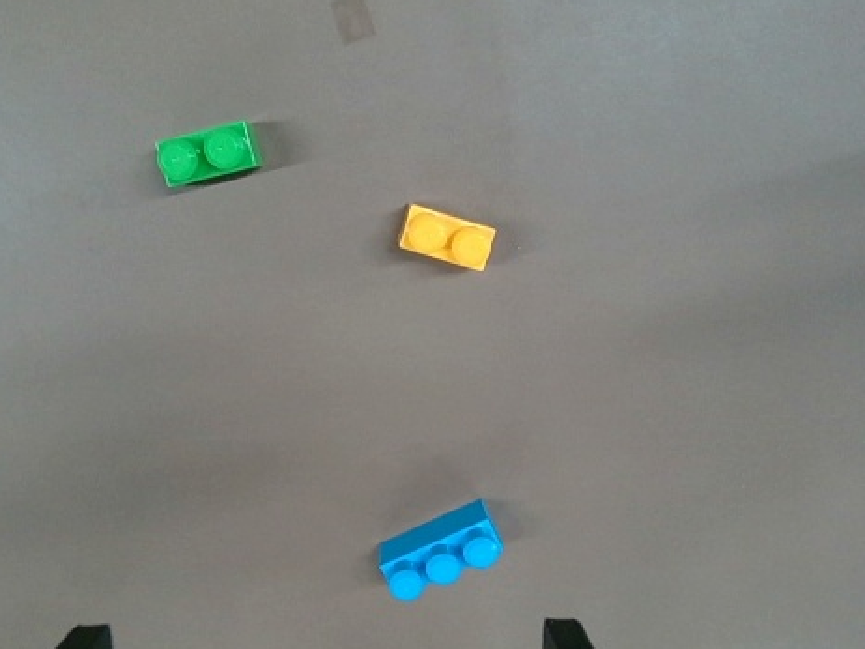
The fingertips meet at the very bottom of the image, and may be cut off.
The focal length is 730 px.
Q1. From the wrist camera view, is the green two-stud brick located at <215, 152> on the gripper's left side? Write 1 for yes and 0 for no.
A1. 1

Q2. Which horizontal and vertical shift centers the end effector on the yellow block located at <439, 236>, in m?
A2. 0.052 metres right; 0.118 metres up.

Q3. What advance is still needed to bring the fingertips level with the yellow block located at <439, 236>, in m?
A3. 0.343 metres.

Q4. how far forward along the gripper's axis is the green two-stud brick located at <215, 152> relative to the finger tips
Use m.
A4. 0.321 metres.

Q5. What's the vertical misalignment between the gripper heading and the green two-stud brick located at <215, 152>, seen in the wrist cam, in m?
A5. 0.170 metres up.

